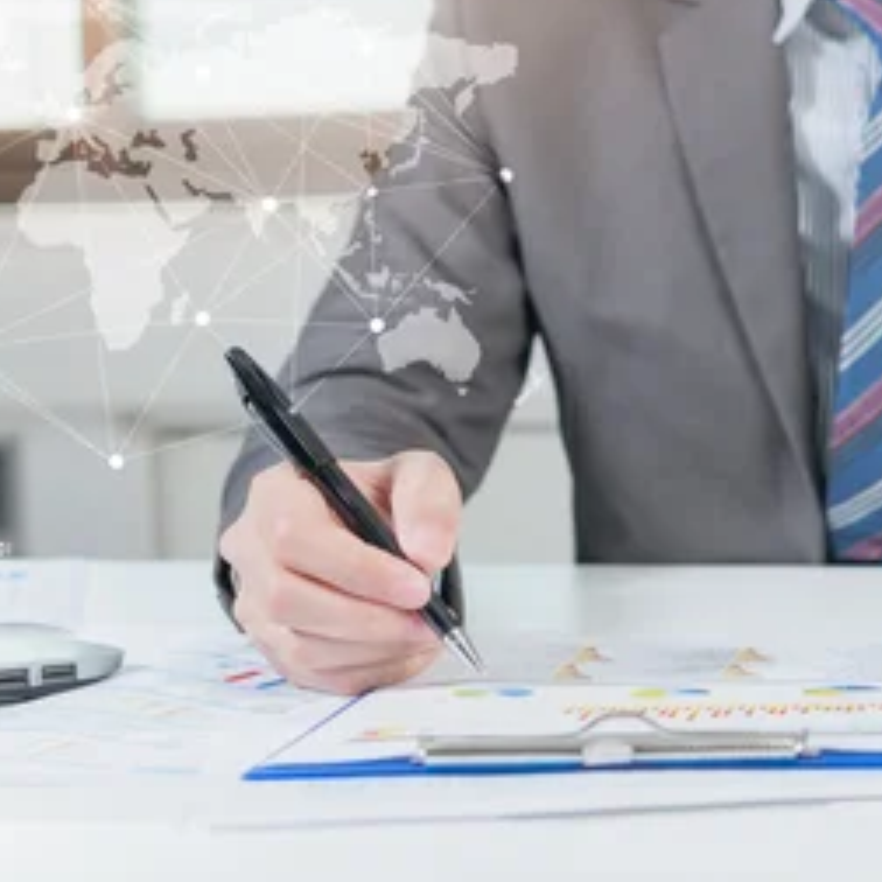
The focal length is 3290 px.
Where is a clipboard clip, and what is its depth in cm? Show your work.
Location: (614, 747)
Opposite edges: (414, 754), (810, 743)
Span in pixels = √((810 − 414)² + (754 − 743)²) = 396 px
Physical span ≈ 12.2 cm
Distance = focal length × physical span ÷ span in pixels = 3290 × 12.2 ÷ 396 = 101.4 cm
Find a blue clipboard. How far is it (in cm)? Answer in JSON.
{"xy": [659, 754], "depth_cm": 100.7}
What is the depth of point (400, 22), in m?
1.675
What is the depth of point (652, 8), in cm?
170.4
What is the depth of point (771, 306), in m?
1.634
